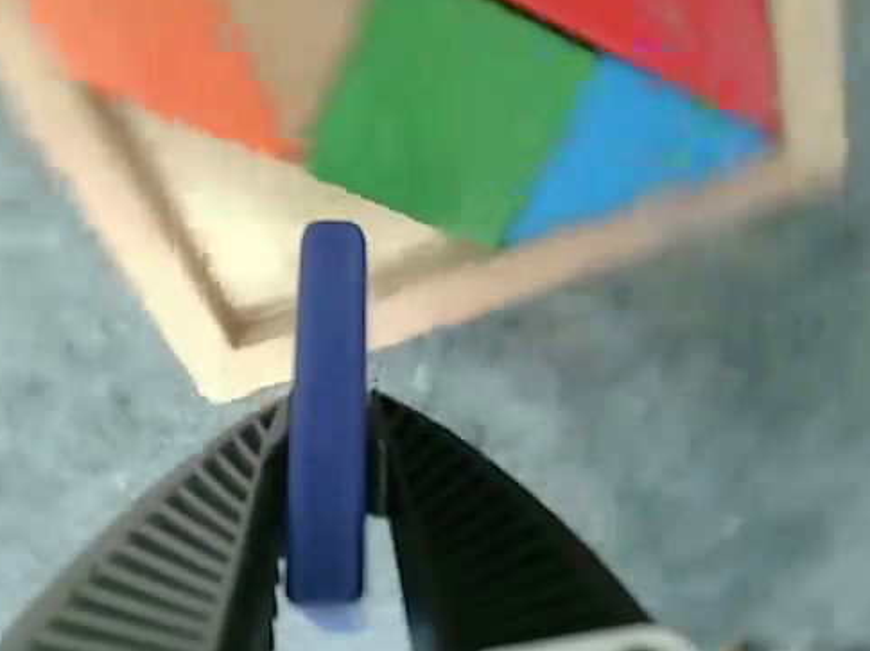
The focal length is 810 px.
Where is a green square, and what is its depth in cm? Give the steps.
Pixel: (442, 122)
Edges: (400, 210), (497, 2)
Size in the image = √((497 - 400)² + (210 - 2)²) = 230 px
True size ≈ 3.6 cm
Distance from the camera = focal length · true size / size in the image = 810 · 3.6 / 230 = 12.7 cm
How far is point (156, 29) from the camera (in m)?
0.12
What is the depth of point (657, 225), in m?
0.15
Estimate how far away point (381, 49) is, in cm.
12.5
